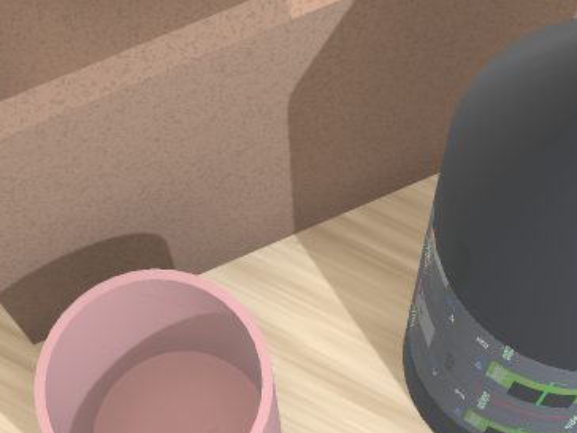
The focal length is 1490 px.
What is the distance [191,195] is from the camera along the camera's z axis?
0.44m

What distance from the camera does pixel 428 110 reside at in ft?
1.52

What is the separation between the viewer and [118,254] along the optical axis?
0.47 m

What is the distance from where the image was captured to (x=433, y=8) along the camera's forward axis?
0.39m

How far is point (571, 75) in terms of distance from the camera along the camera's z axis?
286mm

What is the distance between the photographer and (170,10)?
0.55m

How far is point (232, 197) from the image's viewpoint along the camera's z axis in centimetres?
46.1
